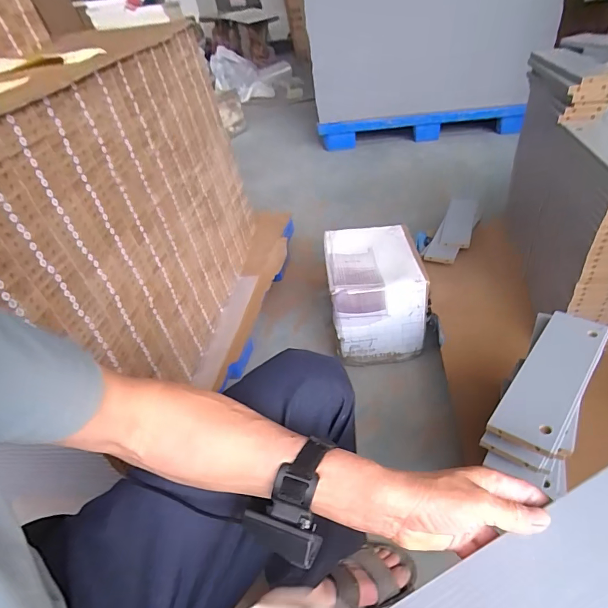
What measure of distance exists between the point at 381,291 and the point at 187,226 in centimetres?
44.8

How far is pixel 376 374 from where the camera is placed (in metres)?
1.028

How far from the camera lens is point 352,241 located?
1.107 meters

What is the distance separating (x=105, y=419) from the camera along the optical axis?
1.062ft

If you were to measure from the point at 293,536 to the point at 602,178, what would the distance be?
3.064 ft

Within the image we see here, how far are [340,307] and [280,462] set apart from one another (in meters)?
0.636

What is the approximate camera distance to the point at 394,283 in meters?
0.924

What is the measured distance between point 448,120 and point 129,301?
1837mm

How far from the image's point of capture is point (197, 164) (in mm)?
1079

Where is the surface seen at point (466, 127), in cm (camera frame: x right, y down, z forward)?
(81.3, -83.6, 209.3)

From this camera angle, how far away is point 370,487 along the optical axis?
0.991ft

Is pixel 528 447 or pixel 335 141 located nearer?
pixel 528 447

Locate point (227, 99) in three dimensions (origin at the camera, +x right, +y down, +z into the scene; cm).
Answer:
(-37.7, -106.4, 253.6)

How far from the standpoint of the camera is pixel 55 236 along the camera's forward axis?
0.623m

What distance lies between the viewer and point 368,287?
36.51 inches

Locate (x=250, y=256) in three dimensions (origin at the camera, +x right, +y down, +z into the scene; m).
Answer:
(-0.151, -0.129, 1.358)

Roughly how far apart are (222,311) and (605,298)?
860mm

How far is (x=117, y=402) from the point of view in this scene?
0.344 metres

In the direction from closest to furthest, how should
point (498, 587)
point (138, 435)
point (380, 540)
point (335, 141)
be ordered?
1. point (498, 587)
2. point (138, 435)
3. point (380, 540)
4. point (335, 141)

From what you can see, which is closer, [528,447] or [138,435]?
[138,435]

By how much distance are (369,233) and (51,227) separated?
28.82 inches

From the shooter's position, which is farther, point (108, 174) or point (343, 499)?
point (108, 174)

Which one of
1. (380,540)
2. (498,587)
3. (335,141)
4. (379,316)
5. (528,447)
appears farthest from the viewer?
(335,141)
